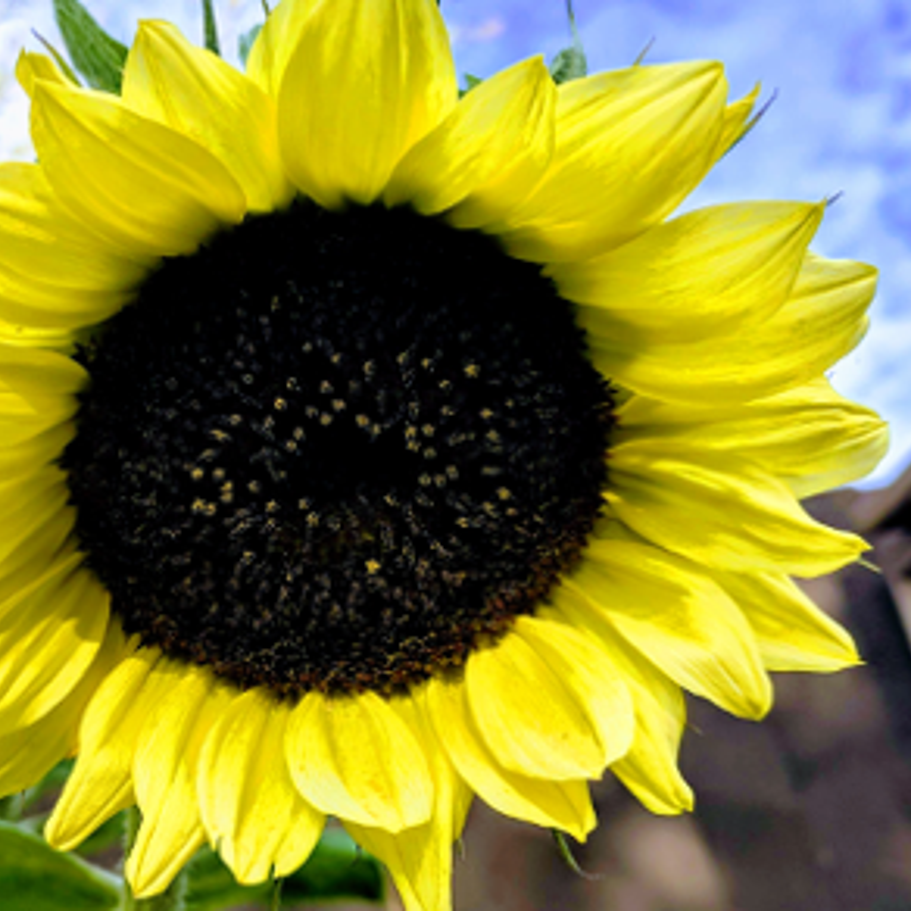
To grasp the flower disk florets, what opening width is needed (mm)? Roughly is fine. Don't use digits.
Eighty-eight millimetres.
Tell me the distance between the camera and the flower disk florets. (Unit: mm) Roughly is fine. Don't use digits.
Two hundred sixteen millimetres.
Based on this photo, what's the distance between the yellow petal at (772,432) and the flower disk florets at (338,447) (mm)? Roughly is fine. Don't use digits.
Seventy-six millimetres.
